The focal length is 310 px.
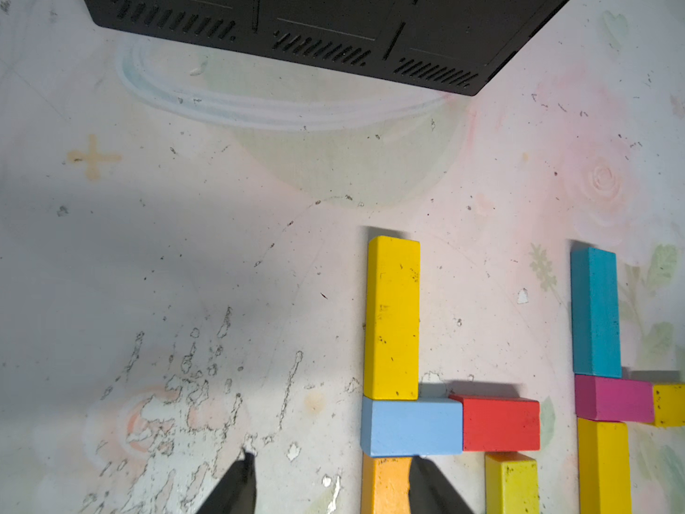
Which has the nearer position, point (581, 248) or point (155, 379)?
point (155, 379)

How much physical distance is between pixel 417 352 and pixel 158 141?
0.186 metres

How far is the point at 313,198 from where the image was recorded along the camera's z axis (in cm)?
19.8

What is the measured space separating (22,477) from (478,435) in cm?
23.6

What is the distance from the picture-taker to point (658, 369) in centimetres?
26.9

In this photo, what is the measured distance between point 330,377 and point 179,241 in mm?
111

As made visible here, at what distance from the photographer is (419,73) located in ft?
0.733

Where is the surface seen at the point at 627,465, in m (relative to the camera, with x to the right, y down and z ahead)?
(0.204, 0.140, 0.222)

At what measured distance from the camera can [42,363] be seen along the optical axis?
142 mm

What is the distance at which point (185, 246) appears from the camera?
0.558ft

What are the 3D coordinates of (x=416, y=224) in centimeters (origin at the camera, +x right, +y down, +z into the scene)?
(5.0, -1.9, 21.7)

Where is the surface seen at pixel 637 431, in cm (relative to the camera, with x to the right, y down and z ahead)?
(23.7, 13.1, 25.1)

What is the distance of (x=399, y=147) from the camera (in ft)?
0.735

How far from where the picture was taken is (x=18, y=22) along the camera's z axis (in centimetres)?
16.5

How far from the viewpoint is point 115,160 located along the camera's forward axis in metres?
0.167

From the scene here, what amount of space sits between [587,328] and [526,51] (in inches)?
8.54

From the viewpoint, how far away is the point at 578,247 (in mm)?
262

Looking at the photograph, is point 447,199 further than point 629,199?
No

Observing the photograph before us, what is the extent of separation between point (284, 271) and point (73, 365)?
0.364 feet

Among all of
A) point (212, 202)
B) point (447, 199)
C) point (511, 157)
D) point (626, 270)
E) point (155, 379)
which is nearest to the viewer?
point (155, 379)

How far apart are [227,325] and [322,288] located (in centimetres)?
5.8

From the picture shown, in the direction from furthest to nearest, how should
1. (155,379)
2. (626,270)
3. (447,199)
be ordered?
(626,270)
(447,199)
(155,379)
